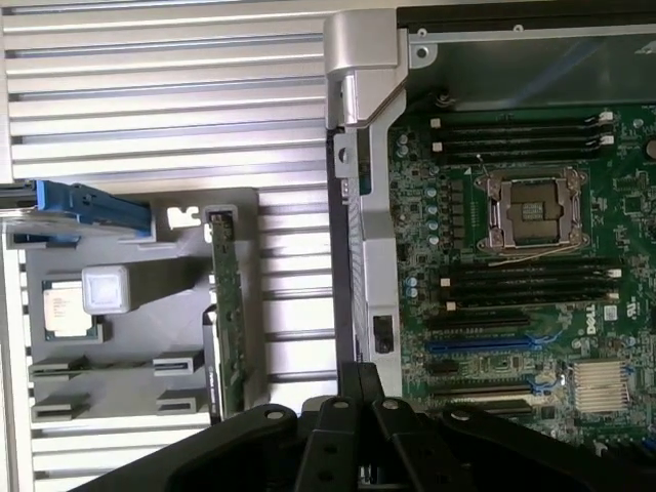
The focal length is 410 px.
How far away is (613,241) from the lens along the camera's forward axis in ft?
1.178

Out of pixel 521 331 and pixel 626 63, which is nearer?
pixel 626 63

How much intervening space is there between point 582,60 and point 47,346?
1.597 ft

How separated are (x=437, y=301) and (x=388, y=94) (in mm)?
203

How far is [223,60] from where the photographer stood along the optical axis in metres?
0.376

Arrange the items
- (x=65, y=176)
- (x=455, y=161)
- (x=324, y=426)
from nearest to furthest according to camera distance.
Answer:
(x=324, y=426) → (x=455, y=161) → (x=65, y=176)

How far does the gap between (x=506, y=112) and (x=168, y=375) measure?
0.388m

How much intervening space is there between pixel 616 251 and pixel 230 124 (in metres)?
0.370

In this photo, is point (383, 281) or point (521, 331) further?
point (521, 331)

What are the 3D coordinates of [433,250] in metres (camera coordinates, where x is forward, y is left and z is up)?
(0.358, -0.092, 0.000)

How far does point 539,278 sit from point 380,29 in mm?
259

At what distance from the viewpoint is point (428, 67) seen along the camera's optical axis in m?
0.214

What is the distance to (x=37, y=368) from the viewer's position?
0.350 m

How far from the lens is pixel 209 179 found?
0.378 m

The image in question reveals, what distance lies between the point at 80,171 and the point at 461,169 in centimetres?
35.2

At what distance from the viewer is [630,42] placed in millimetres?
227

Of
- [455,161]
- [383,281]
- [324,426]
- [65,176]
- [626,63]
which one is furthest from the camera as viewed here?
[65,176]

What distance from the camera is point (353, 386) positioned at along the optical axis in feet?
0.449

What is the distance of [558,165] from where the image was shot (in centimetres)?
35.6

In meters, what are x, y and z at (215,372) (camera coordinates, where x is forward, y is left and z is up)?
(0.302, 0.084, -0.091)

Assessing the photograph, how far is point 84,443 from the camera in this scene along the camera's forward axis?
383 mm

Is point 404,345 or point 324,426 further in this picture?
point 404,345

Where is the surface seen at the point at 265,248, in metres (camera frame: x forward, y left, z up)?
(0.380, 0.059, 0.002)
